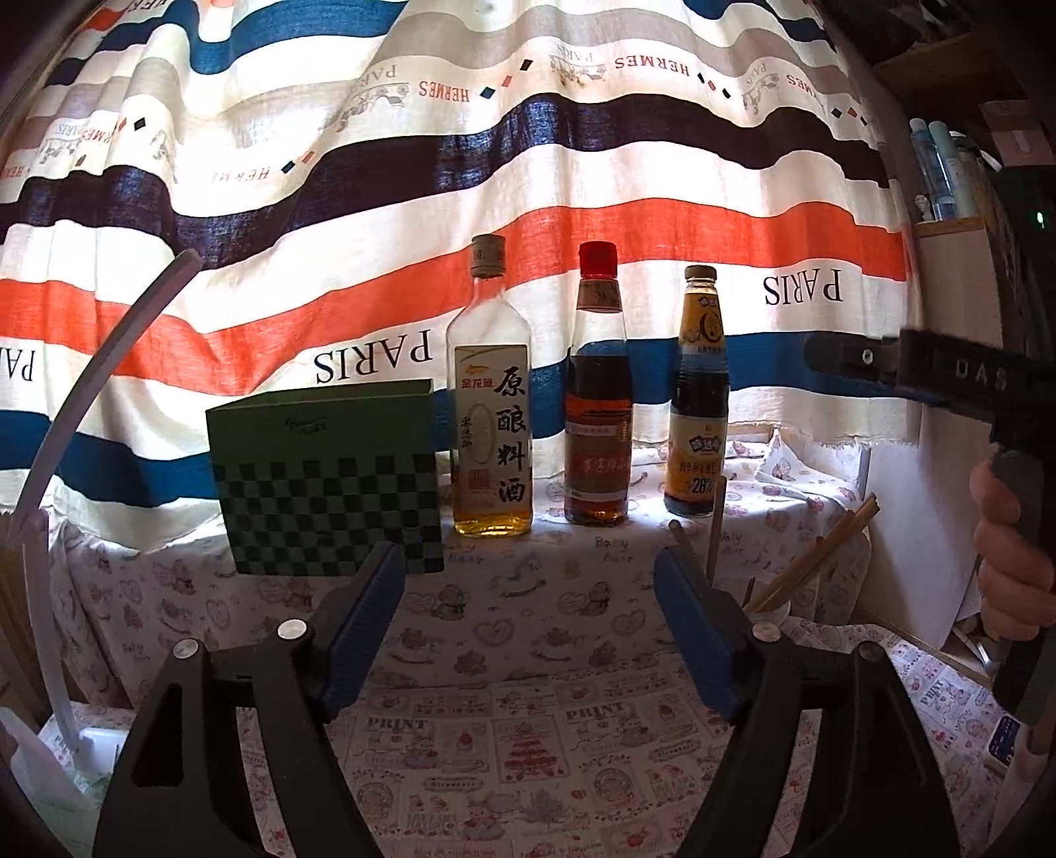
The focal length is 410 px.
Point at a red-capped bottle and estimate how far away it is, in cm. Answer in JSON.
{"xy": [599, 395], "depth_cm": 34.5}
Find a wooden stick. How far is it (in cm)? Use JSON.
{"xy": [804, 567], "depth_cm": 23.2}
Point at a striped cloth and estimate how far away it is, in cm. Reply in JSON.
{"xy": [331, 150], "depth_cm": 23.8}
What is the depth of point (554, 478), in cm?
39.3
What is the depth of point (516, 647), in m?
0.34
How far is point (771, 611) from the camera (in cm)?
26.6
